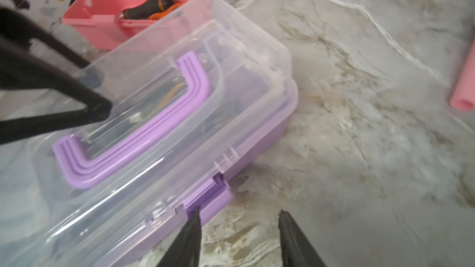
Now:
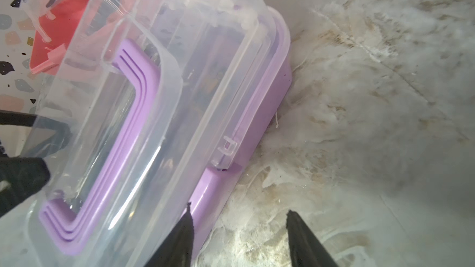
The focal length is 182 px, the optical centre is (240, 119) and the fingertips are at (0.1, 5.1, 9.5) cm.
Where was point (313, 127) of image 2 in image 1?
[290, 157]
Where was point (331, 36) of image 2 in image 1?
[318, 100]
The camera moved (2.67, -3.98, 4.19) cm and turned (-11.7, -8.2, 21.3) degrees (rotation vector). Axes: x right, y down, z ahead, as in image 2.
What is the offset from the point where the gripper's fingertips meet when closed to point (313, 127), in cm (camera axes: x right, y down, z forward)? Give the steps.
Match in image 1: (290, 157)
Lens distortion: small, but non-square pixels can throw off triangulation
Depth by eye ≈ 17.9 cm
Right of the camera = (x − centre x) × depth / focal length = (313 − 240) × 17.9 / 182 = 7.2 cm
Down from the camera = (y − centre y) × depth / focal length = (127 − 119) × 17.9 / 182 = 0.8 cm
From the fingertips = (right, down, depth) − fingertips = (7.2, 0.8, 17.9) − (0.1, 5.1, 9.5) = (7.1, -4.3, 8.4) cm
Between the fingers? no
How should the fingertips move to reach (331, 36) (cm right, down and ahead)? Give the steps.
Match in image 1: (318, 100)
Lens distortion: small, but non-square pixels can throw off triangulation
Depth by eye ≈ 18.5 cm
Right of the camera ≈ 9.3 cm
Down from the camera ≈ -7.8 cm
From the fingertips = (right, down, depth) − fingertips = (9.3, -7.8, 18.5) − (0.1, 5.1, 9.5) = (9.2, -12.9, 9.0) cm
Between the fingers? no
